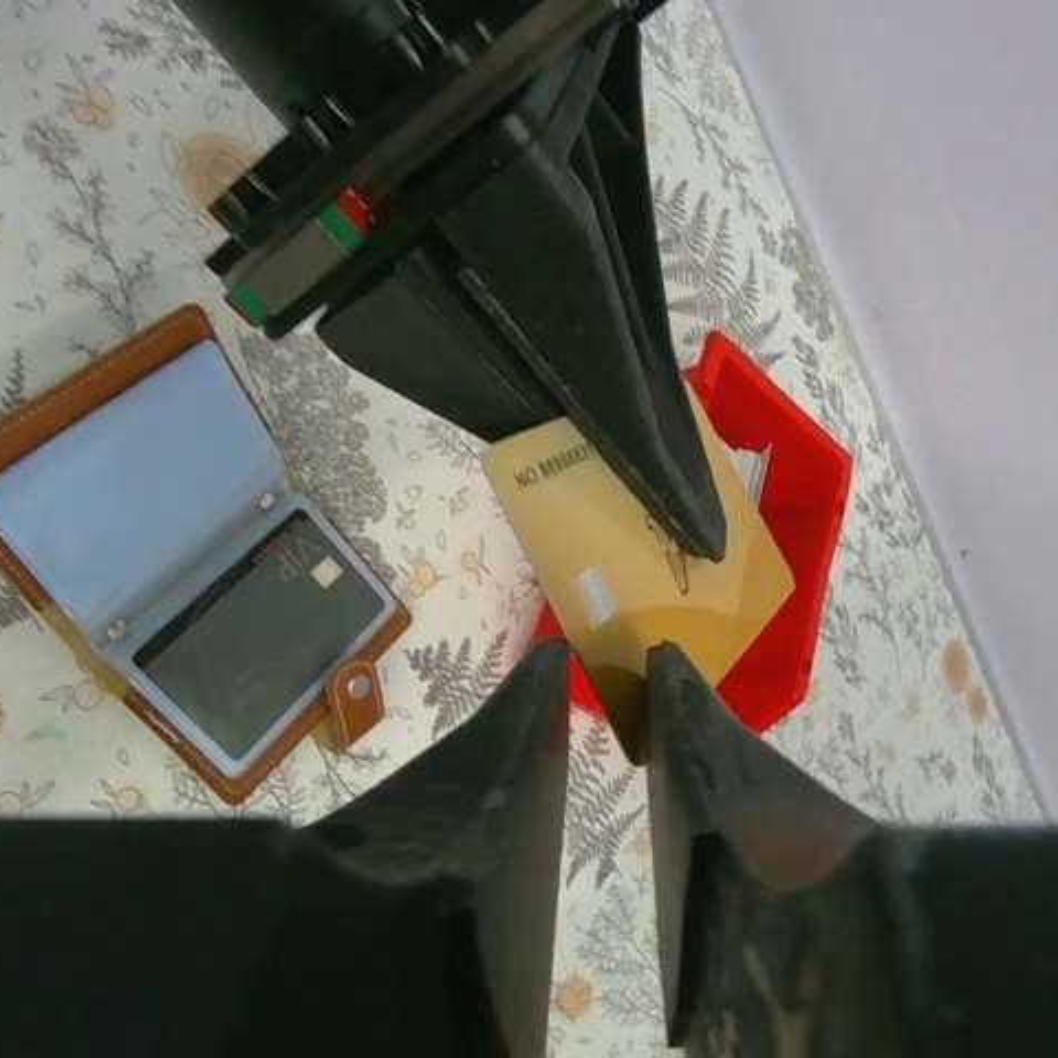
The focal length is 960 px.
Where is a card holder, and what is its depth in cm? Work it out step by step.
Position in the image: (221, 611)
Edges: (58, 387), (298, 741)
Size in pixels = √((298 - 58)² + (741 - 387)²) = 428 px
Real size ≈ 15.0 cm
Depth = focal length × real size / size in pixels = 960 × 15.0 / 428 = 33.6 cm
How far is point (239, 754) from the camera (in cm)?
34.5
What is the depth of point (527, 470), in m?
0.16
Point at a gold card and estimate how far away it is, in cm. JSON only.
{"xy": [638, 594], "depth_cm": 17.1}
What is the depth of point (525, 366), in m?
0.16
